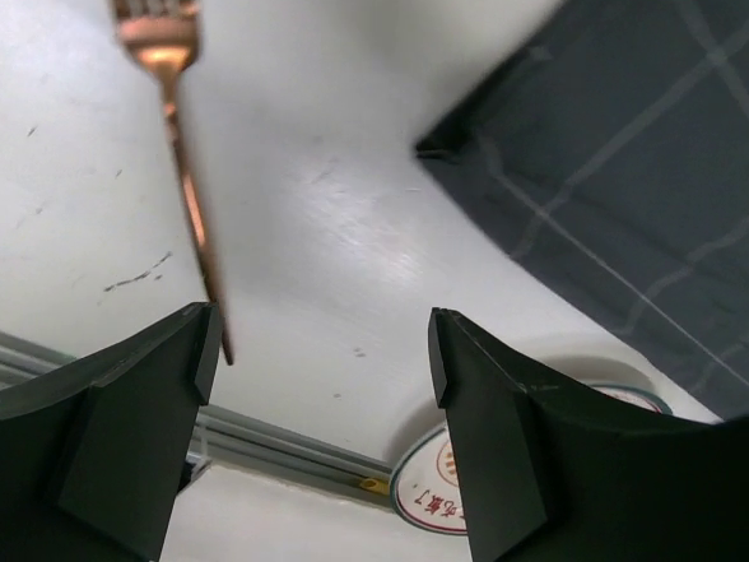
Input: Which one are the fingertips closer to: the dark grey checked cloth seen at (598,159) or the brown fork?
Output: the brown fork
